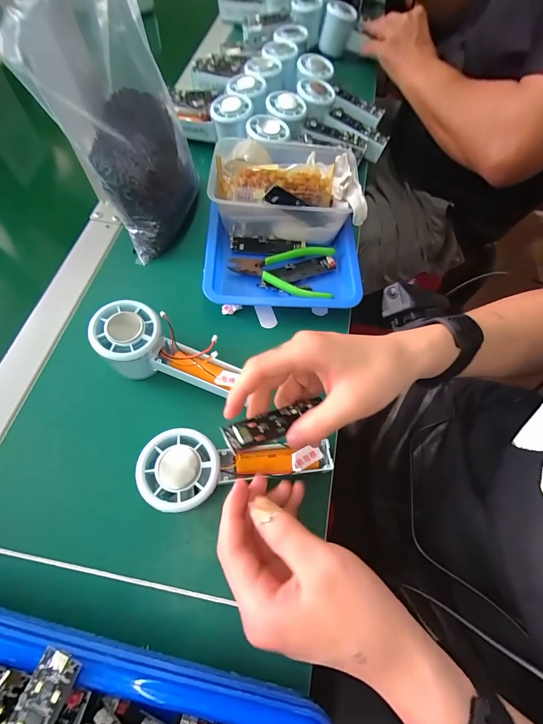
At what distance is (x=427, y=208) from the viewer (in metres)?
0.63

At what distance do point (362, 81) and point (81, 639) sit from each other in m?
0.94

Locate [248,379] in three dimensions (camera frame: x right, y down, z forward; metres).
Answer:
(-0.016, 0.012, 0.218)

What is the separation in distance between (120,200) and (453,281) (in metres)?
1.02

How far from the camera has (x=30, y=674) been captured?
0.17 m

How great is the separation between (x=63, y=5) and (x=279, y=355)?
31.6 centimetres

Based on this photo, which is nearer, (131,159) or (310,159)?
(131,159)

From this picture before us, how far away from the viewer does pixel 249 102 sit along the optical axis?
16.44 inches

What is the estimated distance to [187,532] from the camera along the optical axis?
0.860ft

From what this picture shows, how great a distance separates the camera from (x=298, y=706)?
0.611 ft

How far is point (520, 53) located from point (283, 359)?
55.1 centimetres

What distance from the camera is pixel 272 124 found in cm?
41.0

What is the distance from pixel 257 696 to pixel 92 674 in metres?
0.10

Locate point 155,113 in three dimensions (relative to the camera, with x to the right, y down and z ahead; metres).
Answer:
(-0.120, -0.256, 0.324)

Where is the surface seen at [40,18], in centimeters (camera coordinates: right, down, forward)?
(-17.0, -25.2, 23.2)

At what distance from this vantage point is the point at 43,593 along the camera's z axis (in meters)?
0.23

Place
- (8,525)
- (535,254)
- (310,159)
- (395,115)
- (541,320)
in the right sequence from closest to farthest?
1. (8,525)
2. (541,320)
3. (310,159)
4. (395,115)
5. (535,254)

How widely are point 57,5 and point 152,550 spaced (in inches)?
16.89

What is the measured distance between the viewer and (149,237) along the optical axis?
35.8 cm

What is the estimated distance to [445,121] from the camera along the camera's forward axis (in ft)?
1.55

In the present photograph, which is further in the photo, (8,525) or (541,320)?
(541,320)

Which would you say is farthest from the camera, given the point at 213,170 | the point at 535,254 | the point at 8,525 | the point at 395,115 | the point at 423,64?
the point at 535,254

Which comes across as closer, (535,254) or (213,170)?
(213,170)
